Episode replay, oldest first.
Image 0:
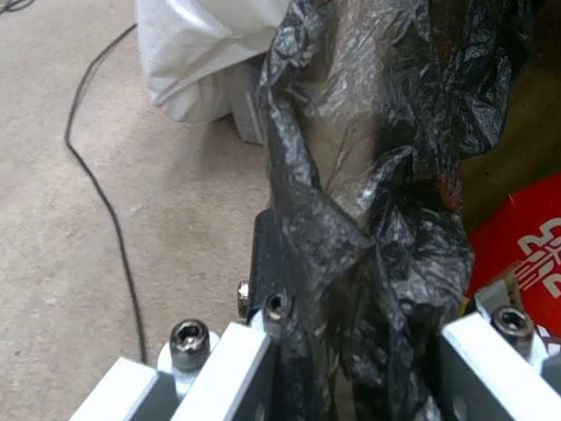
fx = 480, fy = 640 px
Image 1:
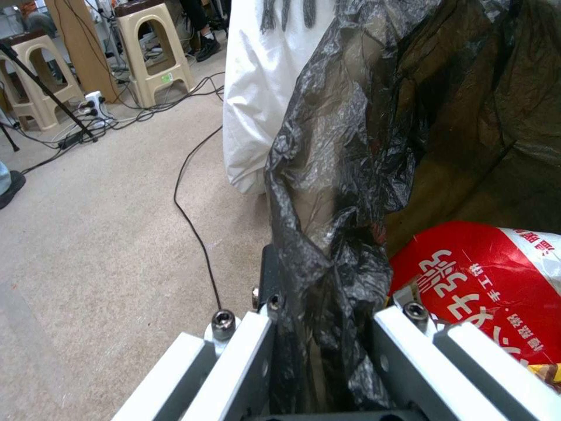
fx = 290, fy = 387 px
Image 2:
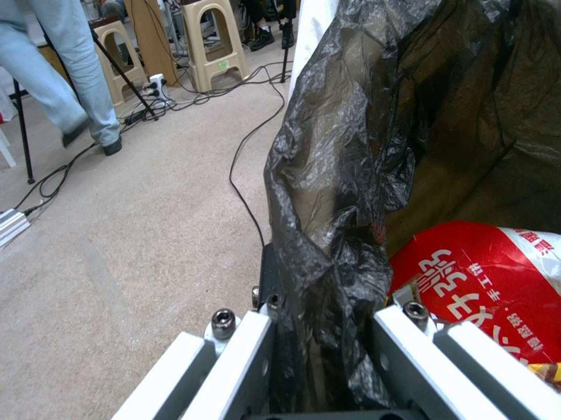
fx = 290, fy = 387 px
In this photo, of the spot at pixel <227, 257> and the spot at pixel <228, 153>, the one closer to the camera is the spot at pixel <227, 257>.
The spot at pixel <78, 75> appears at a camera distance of 1.30 metres.
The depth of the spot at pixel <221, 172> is 1.09 metres.
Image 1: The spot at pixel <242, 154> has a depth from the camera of 0.71 metres.
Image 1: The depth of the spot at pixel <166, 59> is 1.74 metres.
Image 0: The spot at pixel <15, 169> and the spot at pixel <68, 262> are 0.30 metres apart.
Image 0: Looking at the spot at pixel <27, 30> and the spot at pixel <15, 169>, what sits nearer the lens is the spot at pixel <15, 169>.
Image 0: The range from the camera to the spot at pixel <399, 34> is 0.13 metres.
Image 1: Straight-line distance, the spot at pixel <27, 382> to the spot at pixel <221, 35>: 2.27 metres.
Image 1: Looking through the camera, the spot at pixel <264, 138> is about 0.67 metres away.
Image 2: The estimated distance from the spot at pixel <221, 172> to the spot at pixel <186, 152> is 0.28 metres.
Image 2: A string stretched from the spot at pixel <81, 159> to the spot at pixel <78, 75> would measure 0.31 metres.
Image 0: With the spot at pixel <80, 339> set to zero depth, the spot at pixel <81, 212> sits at 0.16 metres.
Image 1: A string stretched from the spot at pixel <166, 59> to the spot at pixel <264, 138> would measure 1.39 metres.
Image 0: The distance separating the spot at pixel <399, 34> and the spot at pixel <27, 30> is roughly 1.52 metres.
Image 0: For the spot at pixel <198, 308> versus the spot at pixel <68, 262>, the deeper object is the spot at pixel <68, 262>.
